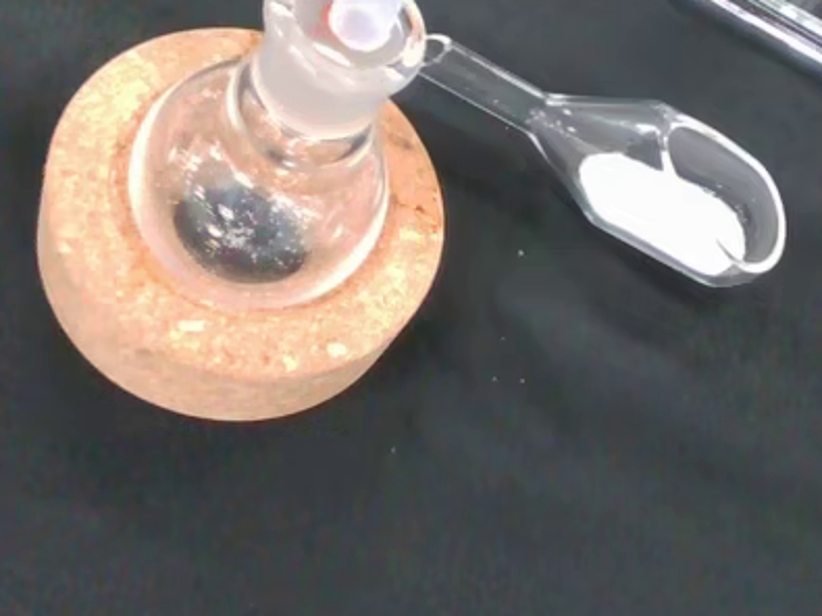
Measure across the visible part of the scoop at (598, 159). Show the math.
True span ≈ 2.8 cm
Opposite edges: (576, 199), (630, 101)
Apparent span = sqrt((630 - 576)^2 + (199 - 101)^2) = 112 px
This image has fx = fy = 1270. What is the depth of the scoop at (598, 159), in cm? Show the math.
Distance from the camera = focal length * true span / apparent span = 1270 * 2.8 / 112 = 31.8 cm
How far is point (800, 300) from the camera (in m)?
0.34
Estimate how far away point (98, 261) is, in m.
0.24
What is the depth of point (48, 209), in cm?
24.1
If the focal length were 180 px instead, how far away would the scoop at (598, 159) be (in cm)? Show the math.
Distance from the camera = focal length * true span / apparent span = 180 * 2.8 / 112 = 4.5 cm
